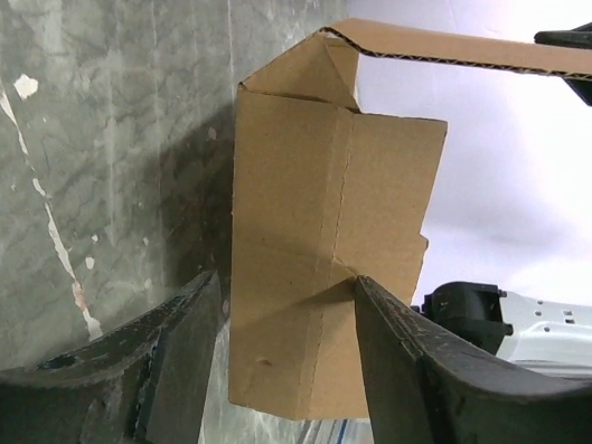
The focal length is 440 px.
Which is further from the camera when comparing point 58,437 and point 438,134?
point 438,134

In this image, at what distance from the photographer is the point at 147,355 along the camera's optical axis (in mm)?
75

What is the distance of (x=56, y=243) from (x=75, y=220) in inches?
0.44

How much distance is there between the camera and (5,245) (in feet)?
0.41

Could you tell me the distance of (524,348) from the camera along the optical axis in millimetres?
447

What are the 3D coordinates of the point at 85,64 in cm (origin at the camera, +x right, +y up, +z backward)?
(-7.7, 5.8, -15.9)

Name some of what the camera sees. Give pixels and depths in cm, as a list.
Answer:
- box (315, 215): 15.1 cm

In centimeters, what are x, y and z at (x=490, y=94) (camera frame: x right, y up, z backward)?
(29.5, 19.3, -66.6)

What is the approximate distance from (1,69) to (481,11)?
2.200 feet

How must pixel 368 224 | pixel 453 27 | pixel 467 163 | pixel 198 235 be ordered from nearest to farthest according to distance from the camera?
pixel 368 224
pixel 198 235
pixel 453 27
pixel 467 163

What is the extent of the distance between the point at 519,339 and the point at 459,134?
14.42 inches

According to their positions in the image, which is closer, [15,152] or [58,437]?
[58,437]

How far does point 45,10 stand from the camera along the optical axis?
14.4 cm

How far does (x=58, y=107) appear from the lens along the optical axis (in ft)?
0.48

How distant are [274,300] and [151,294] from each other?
0.178 feet

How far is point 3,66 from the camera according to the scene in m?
0.13

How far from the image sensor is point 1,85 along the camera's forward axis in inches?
5.01

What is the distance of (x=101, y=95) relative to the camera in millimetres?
164
